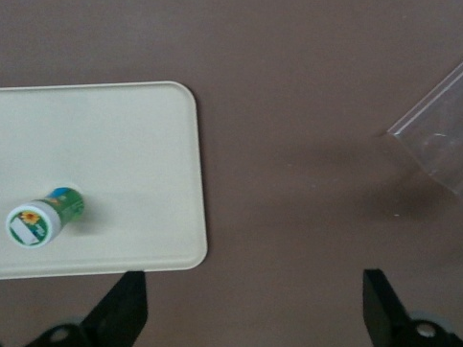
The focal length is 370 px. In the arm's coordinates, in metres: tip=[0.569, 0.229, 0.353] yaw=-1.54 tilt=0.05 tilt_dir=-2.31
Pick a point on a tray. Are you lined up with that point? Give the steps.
Tray: pixel (131, 154)
Where the gripper would land: (263, 140)
Offset right in the picture ≈ -0.182 m
Offset up in the picture ≈ -0.014 m
Picture right, in the arm's axes = (cos(yaw), sin(yaw)) = (cos(-1.54), sin(-1.54)) = (0.031, -1.000)
Picture up, in the arm's axes = (-sin(yaw), cos(yaw)) = (1.000, 0.031)
Move = offset right × picture right + offset up × picture up = -0.182 × (0.031, -1.000) + (-0.014) × (1.000, 0.031) = (-0.020, 0.182) m
Target = tip + move = (0.569, 0.229) + (-0.020, 0.182) = (0.549, 0.411) m
Distance to move = √((-0.020)² + 0.182²) = 0.183 m
Lined up (within 0.02 m)? 0.183 ≥ 0.02, so no
